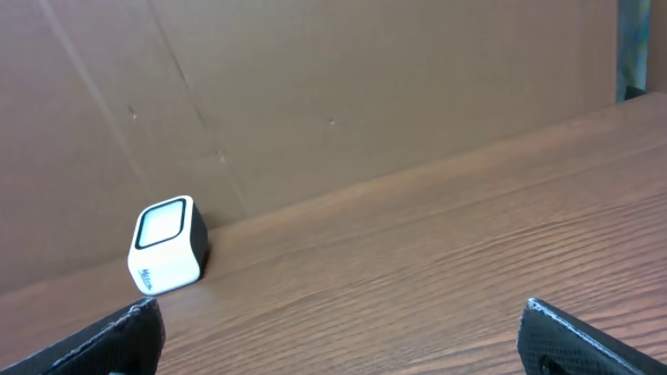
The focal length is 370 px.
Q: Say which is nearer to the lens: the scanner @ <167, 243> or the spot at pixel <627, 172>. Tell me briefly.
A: Should be the spot at pixel <627, 172>.
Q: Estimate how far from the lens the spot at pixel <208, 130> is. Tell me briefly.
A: Close to 59.8 cm.
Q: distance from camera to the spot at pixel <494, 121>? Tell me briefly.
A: Depth: 60.6 cm.
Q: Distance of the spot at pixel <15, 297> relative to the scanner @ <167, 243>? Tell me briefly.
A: Roughly 39.7 cm.
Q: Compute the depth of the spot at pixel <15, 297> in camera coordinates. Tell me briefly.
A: Depth: 66.1 cm.
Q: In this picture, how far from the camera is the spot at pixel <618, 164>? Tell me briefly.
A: Depth: 44.9 cm.
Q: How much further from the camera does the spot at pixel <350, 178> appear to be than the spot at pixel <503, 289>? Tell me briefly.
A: It's 30.7 cm farther away.
